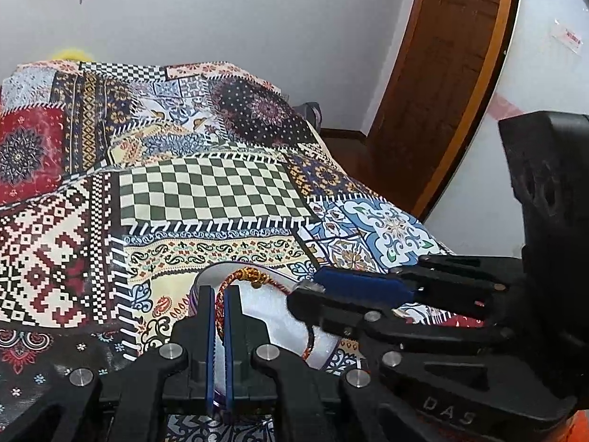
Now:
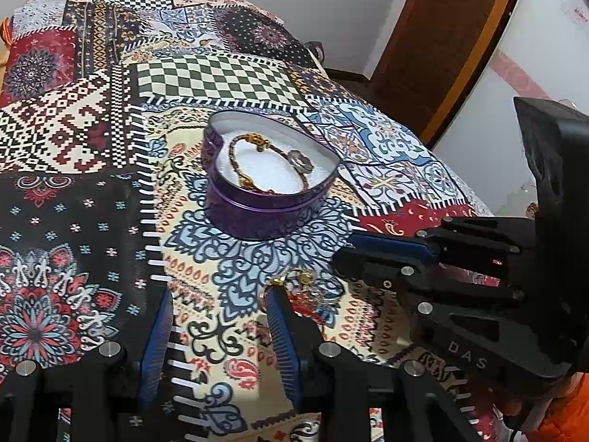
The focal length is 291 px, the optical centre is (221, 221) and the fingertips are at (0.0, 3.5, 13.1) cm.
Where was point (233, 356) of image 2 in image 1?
out of view
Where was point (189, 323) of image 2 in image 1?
out of view
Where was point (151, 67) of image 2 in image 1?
[134, 180]
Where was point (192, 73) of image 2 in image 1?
[181, 186]
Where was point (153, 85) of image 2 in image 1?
[136, 207]
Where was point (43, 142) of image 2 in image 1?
[19, 279]
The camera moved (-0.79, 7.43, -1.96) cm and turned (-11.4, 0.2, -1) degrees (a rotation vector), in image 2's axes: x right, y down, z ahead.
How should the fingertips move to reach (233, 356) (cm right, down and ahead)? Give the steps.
Match in image 1: out of view, so can't triangulate
Depth ≈ 12.8 cm
Right of the camera ≈ 0.6 cm
Down from the camera ≈ 6.5 cm
From the fingertips = (right, down, depth) - fingertips = (0.6, 6.5, 12.8) - (0.0, 3.5, 13.1) = (0.6, 3.0, -0.3) cm
Between the fingers? no
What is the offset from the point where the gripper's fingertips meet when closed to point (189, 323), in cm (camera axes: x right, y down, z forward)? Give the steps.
Match in image 1: out of view, so can't triangulate
Depth ≈ 13.9 cm
Right of the camera ≈ -1.6 cm
Down from the camera ≈ 5.1 cm
From the fingertips = (right, down, depth) - fingertips = (-1.6, 5.1, 13.9) - (0.0, 3.5, 13.1) = (-1.6, 1.6, 0.8) cm
Between the fingers? no
